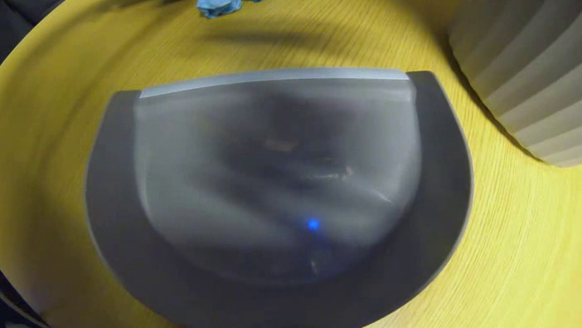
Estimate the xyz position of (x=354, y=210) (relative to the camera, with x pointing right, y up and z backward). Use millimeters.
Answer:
(35, -28, -140)

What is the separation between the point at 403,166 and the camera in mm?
147

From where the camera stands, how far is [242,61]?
0.174m

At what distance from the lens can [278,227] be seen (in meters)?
0.138

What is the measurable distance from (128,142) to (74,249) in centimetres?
10.3

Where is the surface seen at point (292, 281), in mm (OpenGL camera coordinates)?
(2, -71, -129)

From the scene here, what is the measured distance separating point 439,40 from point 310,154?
0.564 ft

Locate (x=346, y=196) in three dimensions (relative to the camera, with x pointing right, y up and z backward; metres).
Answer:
(0.031, -0.020, -0.142)

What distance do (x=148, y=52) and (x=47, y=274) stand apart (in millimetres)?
233

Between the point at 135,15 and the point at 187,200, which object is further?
the point at 135,15

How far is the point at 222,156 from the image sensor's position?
148mm

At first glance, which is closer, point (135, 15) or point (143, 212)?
point (143, 212)

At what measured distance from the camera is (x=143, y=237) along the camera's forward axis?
0.126 m

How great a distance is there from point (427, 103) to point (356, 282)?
129 millimetres

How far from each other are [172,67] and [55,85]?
0.155 meters

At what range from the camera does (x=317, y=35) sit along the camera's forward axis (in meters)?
0.180

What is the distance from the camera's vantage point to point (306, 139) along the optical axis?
0.492 ft

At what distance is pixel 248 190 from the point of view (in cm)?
14.3

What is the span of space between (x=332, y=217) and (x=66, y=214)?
7.62 inches

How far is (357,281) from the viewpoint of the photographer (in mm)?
120

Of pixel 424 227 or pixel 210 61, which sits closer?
pixel 424 227
